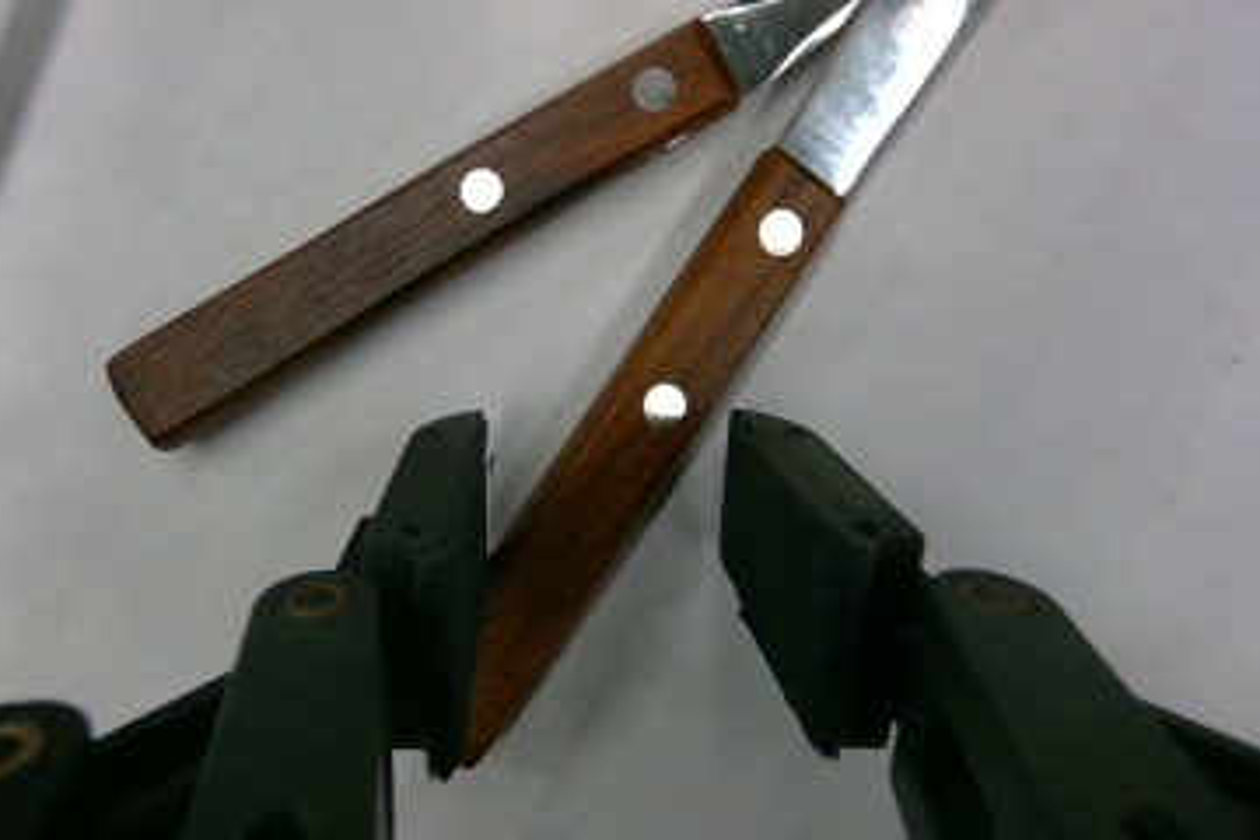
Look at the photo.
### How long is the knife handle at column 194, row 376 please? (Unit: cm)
I'd guess 10 centimeters.

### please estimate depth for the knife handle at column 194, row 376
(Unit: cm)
About 11 centimeters from the camera.

